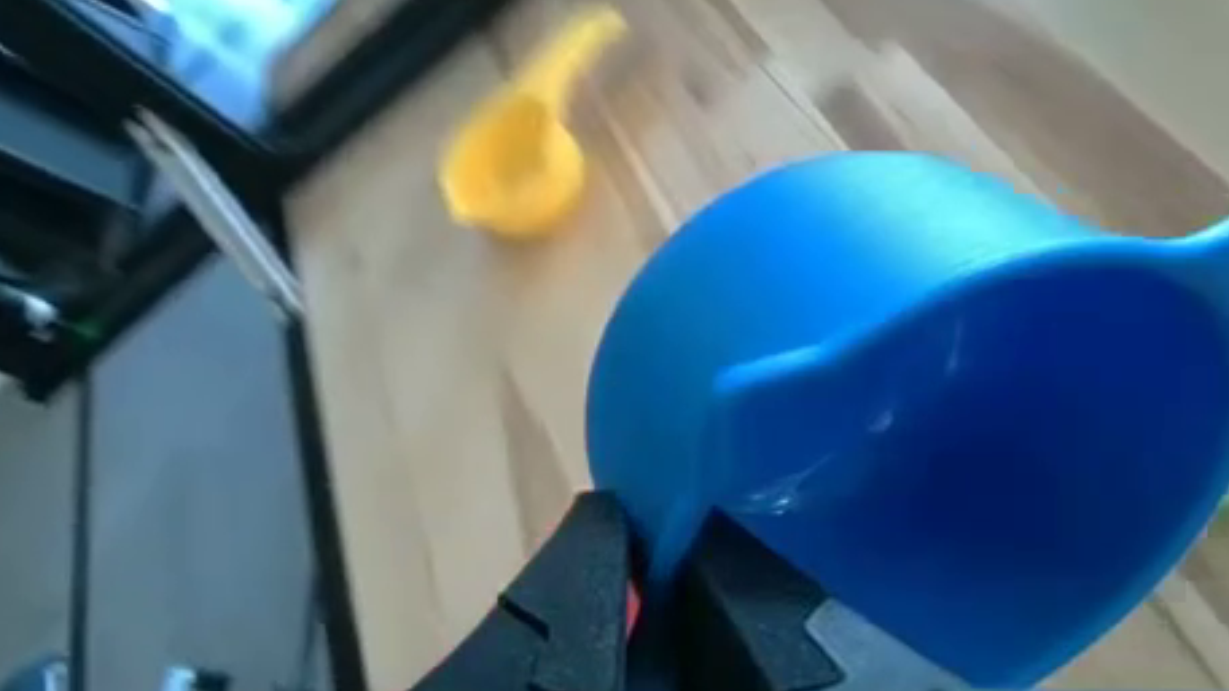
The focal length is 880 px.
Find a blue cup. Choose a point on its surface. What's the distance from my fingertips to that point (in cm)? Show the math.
Where the fingertips would meet: at (640, 527), depth ≈ 10.9 cm
Blue cup: at (926, 375), depth ≈ 14.0 cm
Forward = object depth - fingertip depth = 14.0 - 10.9 = 3.1 cm
Right of the fingertips ≈ 4.9 cm
Down from the fingertips ≈ -1.9 cm
Total distance = √(forward² + right² + down²) = √(3.1² + 4.9² + (-1.9)²) = 6.1 cm
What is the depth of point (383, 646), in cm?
42.1
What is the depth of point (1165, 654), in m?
0.257
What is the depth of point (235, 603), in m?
1.746
